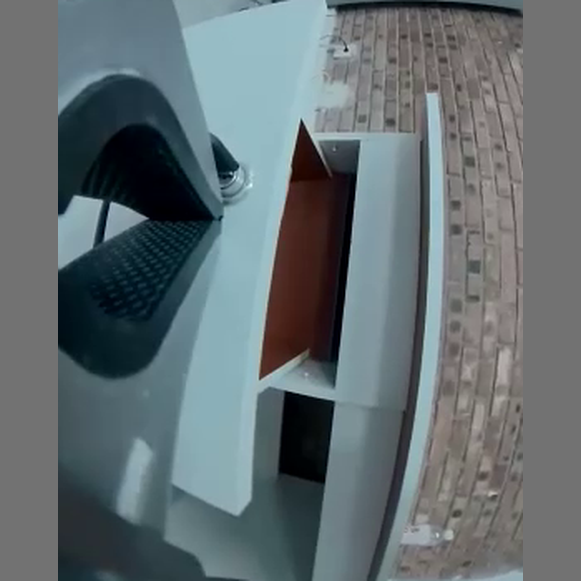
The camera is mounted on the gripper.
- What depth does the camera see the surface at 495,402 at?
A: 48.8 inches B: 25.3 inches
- B
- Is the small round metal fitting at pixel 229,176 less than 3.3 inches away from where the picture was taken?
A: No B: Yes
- A
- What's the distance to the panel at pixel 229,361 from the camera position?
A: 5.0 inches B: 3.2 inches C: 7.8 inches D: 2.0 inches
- A
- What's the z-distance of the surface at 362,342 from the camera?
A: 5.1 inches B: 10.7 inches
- B
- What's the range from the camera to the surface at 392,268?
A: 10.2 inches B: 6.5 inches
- A
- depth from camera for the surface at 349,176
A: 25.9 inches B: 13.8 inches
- B
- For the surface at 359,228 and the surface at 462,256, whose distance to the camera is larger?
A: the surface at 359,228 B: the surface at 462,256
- B
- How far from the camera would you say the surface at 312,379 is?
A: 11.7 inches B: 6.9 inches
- A
